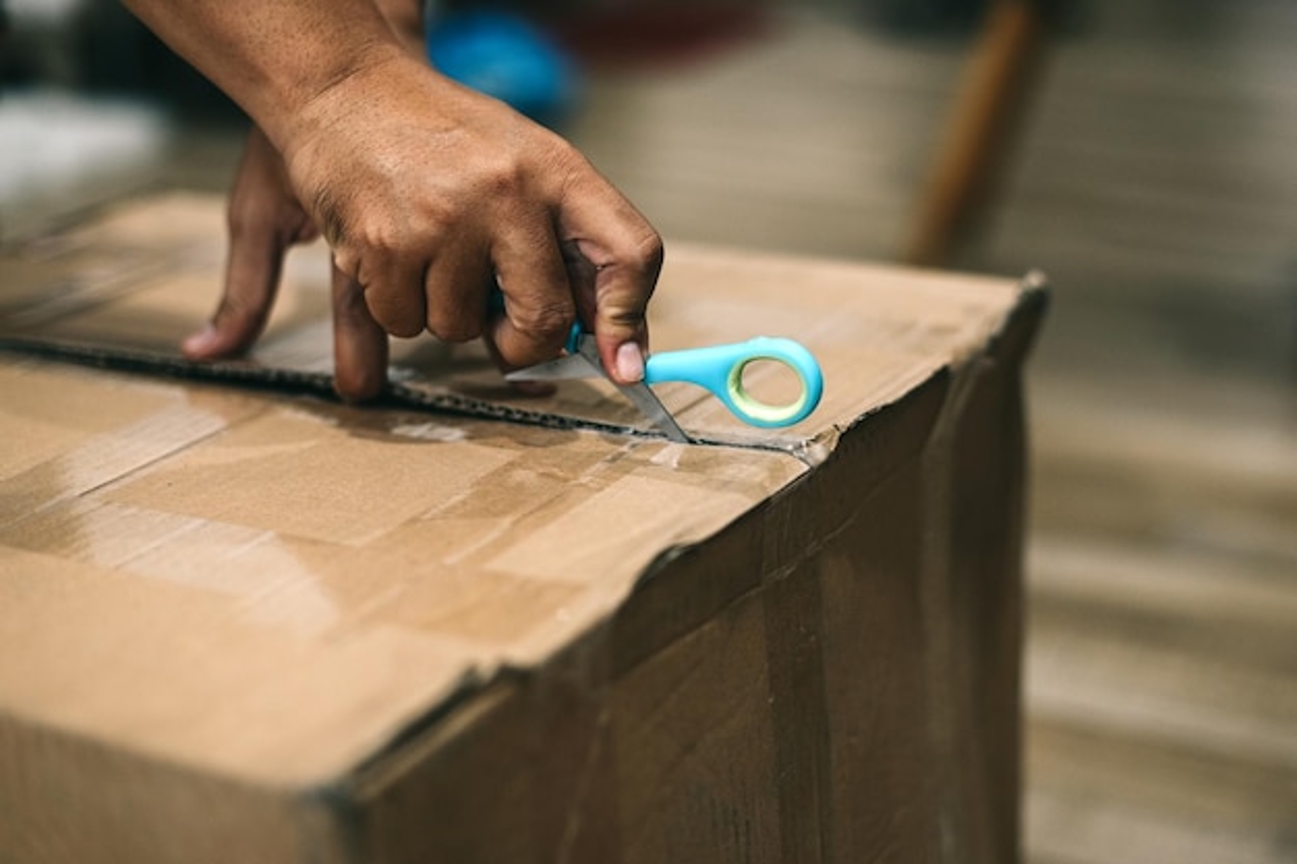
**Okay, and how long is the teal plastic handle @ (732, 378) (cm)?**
6.3

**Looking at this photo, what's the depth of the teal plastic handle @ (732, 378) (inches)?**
35.1

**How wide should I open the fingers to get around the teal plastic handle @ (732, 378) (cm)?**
2.7

